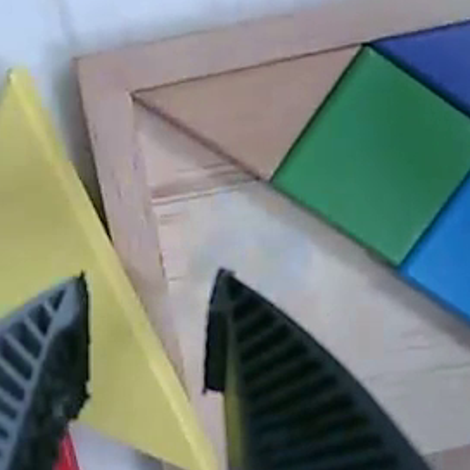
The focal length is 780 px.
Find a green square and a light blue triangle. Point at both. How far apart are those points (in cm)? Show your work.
Green square: pixel (381, 154), depth: about 16.4 cm
Light blue triangle: pixel (463, 253), depth: about 16.8 cm
Gap in the image plane: about 2.8 cm
Depth gap = 16.8 - 16.4 = 0.4 cm
Distance = sqrt(gap in the image plane^2 + depth gap^2) = sqrt(2.8^2 + 0.4^2) = 2.8 cm
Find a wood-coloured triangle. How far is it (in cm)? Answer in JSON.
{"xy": [247, 106], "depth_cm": 16.4}
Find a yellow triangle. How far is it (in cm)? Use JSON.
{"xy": [40, 253], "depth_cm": 16.7}
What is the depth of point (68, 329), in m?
0.113
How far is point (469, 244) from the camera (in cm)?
16.8
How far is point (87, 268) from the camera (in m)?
0.167
